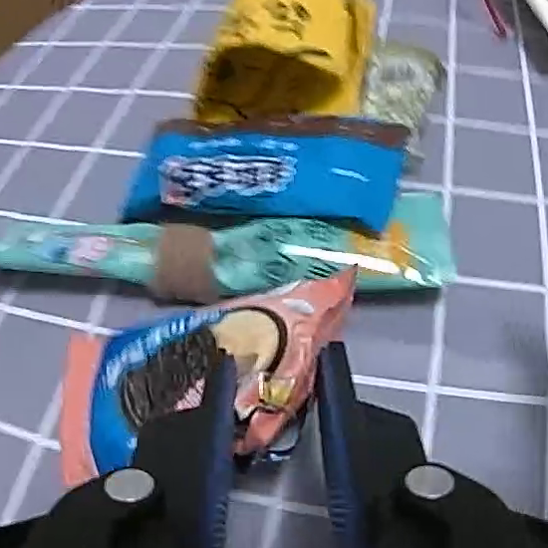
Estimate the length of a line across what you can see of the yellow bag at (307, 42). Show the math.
True size: about 5.7 cm
Edge pixels: (219, 26), (368, 54)
Size in the image = sqrt((368 - 219)^2 + (54 - 26)^2) = 152 px
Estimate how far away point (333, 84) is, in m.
0.213
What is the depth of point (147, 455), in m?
0.087
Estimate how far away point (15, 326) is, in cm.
18.0
